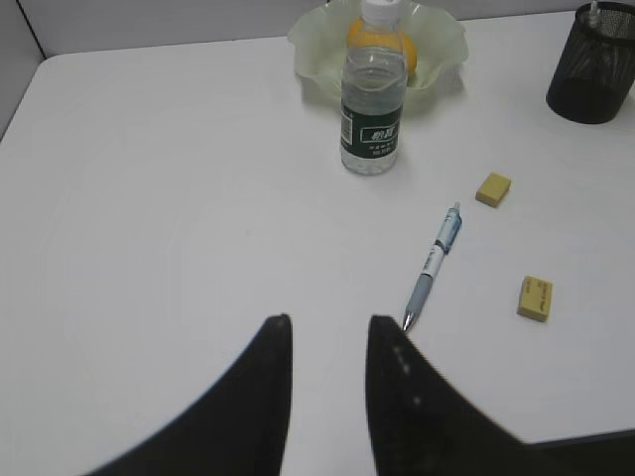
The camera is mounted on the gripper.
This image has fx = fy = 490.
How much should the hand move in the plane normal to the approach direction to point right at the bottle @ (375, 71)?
right 4.6 cm, then up 4.1 cm
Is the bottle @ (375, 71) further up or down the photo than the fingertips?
up
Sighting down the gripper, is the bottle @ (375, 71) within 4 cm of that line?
no
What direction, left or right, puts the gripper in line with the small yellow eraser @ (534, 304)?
right
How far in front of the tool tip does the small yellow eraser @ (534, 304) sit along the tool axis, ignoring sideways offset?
23.6 cm
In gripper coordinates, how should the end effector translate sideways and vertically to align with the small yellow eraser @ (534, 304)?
right 16.6 cm, then down 12.8 cm
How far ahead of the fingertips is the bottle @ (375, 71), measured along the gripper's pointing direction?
33.9 cm
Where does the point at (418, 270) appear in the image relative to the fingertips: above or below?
above
